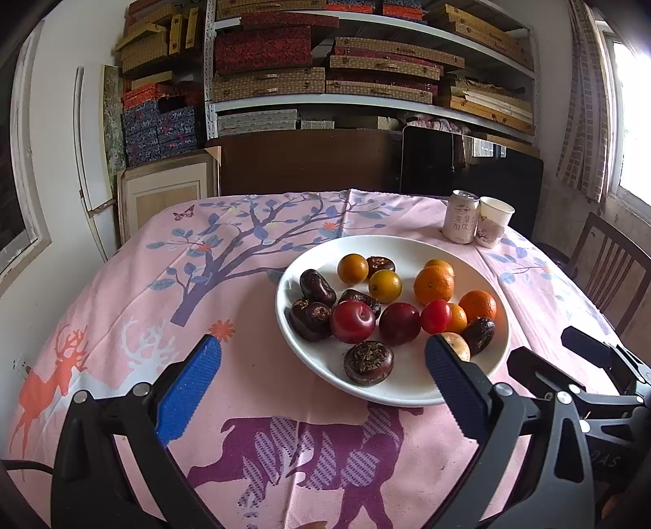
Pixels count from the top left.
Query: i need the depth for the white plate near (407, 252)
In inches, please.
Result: 13.6 inches
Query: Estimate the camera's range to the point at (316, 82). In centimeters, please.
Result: 91.1 centimeters
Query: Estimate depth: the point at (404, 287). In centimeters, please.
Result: 30.6 centimeters
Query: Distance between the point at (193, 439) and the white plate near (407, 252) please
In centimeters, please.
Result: 34.2 centimeters
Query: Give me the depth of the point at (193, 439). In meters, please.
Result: 0.146 meters
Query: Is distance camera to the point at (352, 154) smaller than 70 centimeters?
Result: no
